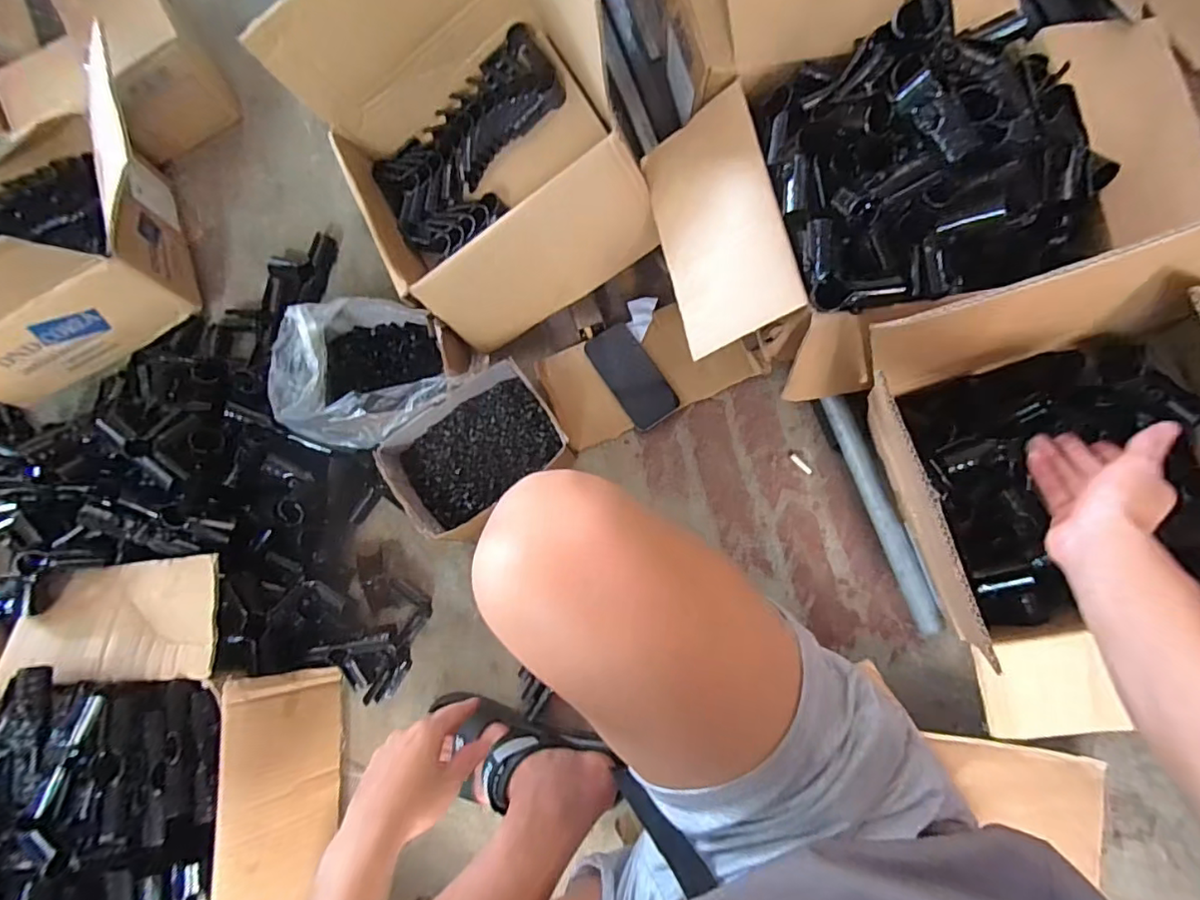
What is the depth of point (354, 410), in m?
0.670
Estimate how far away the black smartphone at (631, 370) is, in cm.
77.0
